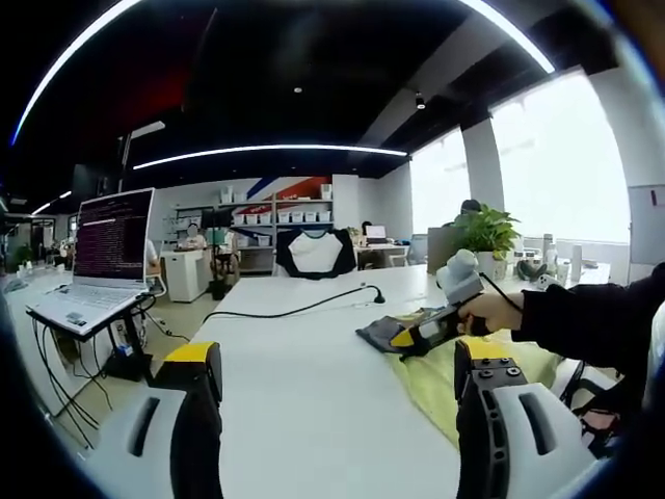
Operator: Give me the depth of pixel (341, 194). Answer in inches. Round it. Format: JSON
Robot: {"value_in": 217}
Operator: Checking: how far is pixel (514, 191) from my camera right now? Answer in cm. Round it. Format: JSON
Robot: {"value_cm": 202}
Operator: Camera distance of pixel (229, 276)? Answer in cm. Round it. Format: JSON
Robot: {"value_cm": 394}
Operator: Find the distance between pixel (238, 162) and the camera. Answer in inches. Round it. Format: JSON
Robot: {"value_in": 181}
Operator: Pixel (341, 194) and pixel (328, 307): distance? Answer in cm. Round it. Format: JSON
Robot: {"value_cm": 508}
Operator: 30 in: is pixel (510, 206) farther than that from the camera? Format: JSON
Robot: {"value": true}
